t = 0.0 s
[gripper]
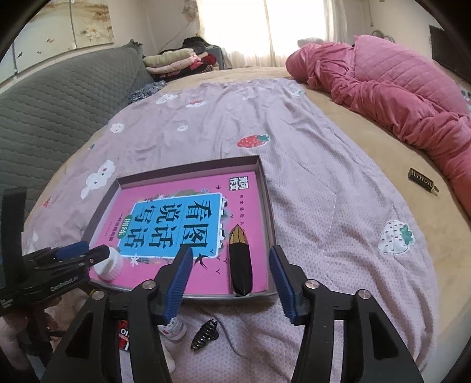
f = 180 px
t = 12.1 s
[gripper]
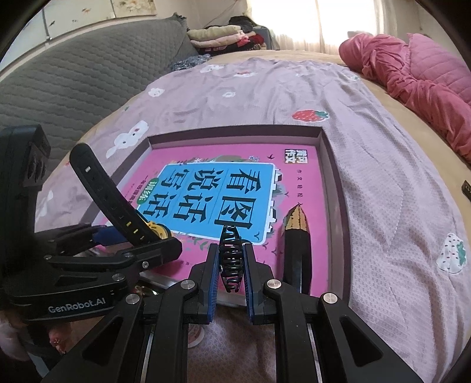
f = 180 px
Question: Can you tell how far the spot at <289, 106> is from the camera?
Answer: 0.334 m

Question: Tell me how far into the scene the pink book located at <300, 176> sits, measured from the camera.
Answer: 0.201 m

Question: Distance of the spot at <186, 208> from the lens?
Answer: 0.200 m

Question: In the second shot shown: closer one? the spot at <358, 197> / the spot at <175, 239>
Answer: the spot at <175, 239>

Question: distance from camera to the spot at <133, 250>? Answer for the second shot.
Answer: 0.104 m

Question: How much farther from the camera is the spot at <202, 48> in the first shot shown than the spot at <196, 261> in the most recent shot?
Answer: 1.496 m

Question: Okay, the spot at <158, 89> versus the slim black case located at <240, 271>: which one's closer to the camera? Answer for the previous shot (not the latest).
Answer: the slim black case located at <240, 271>

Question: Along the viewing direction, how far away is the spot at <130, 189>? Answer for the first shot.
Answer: 0.339 m

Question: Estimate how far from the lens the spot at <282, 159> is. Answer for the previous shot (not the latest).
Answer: 0.327 m

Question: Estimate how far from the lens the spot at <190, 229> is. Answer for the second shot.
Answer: 0.181 m

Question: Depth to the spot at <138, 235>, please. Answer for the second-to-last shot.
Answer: 0.253 m

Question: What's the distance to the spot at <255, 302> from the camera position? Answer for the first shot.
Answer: 0.164 m

